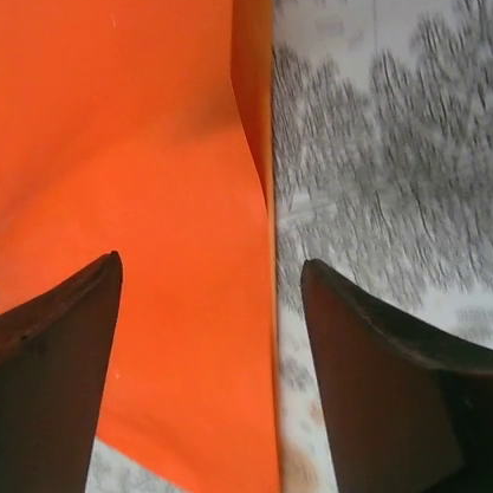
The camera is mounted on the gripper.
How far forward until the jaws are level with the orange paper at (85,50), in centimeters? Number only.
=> 11.2
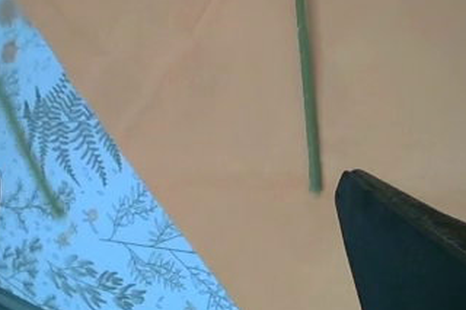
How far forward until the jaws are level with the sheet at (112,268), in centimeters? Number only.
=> 9.7
